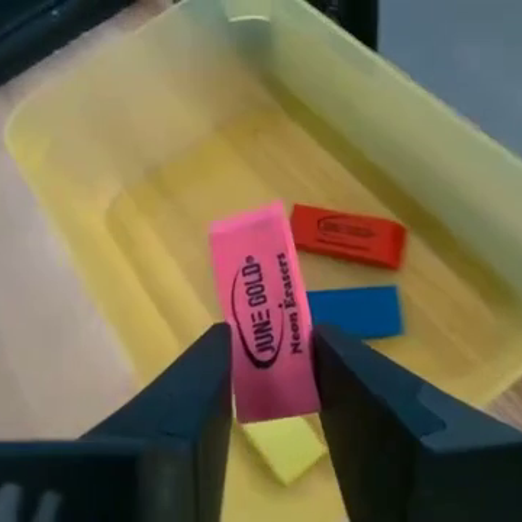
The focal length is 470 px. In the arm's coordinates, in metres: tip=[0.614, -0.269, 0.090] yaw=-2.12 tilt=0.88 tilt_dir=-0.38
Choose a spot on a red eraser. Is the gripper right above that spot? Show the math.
Red eraser: pixel (348, 235)
Where the gripper would land: (279, 341)
Error right in the image ≈ 0.024 m
Error up in the image ≈ 0.071 m
Image right, in the arm's axes = (cos(yaw), sin(yaw)) = (cos(-2.12), sin(-2.12)) = (-0.522, -0.853)
Image up, in the arm's axes = (-sin(yaw), cos(yaw)) = (0.853, -0.522)
Move = error right · image right + error up · image up = 0.024 · (-0.522, -0.853) + 0.071 · (0.853, -0.522) = (0.048, -0.058) m
Goal = tip + move = (0.614, -0.269) + (0.048, -0.058) = (0.662, -0.327) m
Length of the move = √(0.048² + (-0.058)²) = 0.075 m
Lined up (within 0.02 m)? 0.075 ≥ 0.02, so no
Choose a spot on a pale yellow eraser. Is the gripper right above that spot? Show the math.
Pale yellow eraser: pixel (283, 441)
Where the gripper would land: (279, 341)
Error right in the image ≈ -0.010 m
Error up in the image ≈ -0.009 m
Image right, in the arm's axes = (cos(yaw), sin(yaw)) = (cos(-2.12), sin(-2.12)) = (-0.522, -0.853)
Image up, in the arm's axes = (-sin(yaw), cos(yaw)) = (0.853, -0.522)
Move = error right · image right + error up · image up = -0.010 · (-0.522, -0.853) + (-0.009) · (0.853, -0.522) = (-0.002, 0.013) m
Goal = tip + move = (0.614, -0.269) + (-0.002, 0.013) = (0.612, -0.256) m
Length of the move = √((-0.002)² + 0.013²) = 0.013 m
Lined up (within 0.02 m)? 0.013 < 0.02, so yes
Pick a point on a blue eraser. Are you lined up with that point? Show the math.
Blue eraser: pixel (354, 311)
Where the gripper would land: (279, 341)
Error right in the image ≈ 0.023 m
Error up in the image ≈ 0.037 m
Image right, in the arm's axes = (cos(yaw), sin(yaw)) = (cos(-2.12), sin(-2.12)) = (-0.522, -0.853)
Image up, in the arm's axes = (-sin(yaw), cos(yaw)) = (0.853, -0.522)
Move = error right · image right + error up · image up = 0.023 · (-0.522, -0.853) + 0.037 · (0.853, -0.522) = (0.020, -0.039) m
Goal = tip + move = (0.614, -0.269) + (0.020, -0.039) = (0.634, -0.308) m
Length of the move = √(0.020² + (-0.039)²) = 0.044 m
Lined up (within 0.02 m)? 0.044 ≥ 0.02, so no
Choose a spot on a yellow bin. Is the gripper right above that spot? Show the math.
Yellow bin: pixel (486, 247)
Where the gripper would land: (279, 341)
Error right in the image ≈ 0.071 m
Error up in the image ≈ 0.051 m
Image right, in the arm's axes = (cos(yaw), sin(yaw)) = (cos(-2.12), sin(-2.12)) = (-0.522, -0.853)
Image up, in the arm's axes = (-sin(yaw), cos(yaw)) = (0.853, -0.522)
Move = error right · image right + error up · image up = 0.071 · (-0.522, -0.853) + 0.051 · (0.853, -0.522) = (0.006, -0.087) m
Goal = tip + move = (0.614, -0.269) + (0.006, -0.087) = (0.620, -0.356) m
Length of the move = √(0.006² + (-0.087)²) = 0.087 m
Lined up (within 0.02 m)? 0.087 ≥ 0.02, so no
